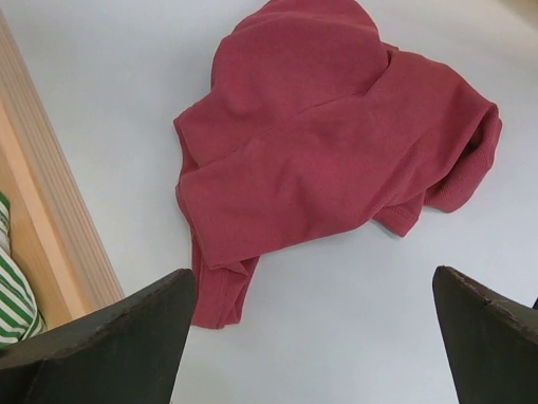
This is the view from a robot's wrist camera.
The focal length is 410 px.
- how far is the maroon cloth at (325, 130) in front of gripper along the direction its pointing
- I'd say 0.154 m.
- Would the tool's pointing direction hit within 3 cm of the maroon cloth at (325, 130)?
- No.
